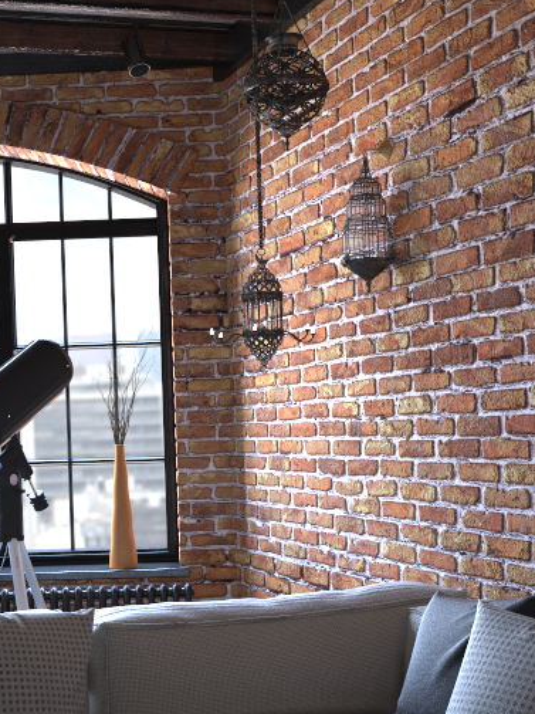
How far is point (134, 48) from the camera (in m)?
4.915
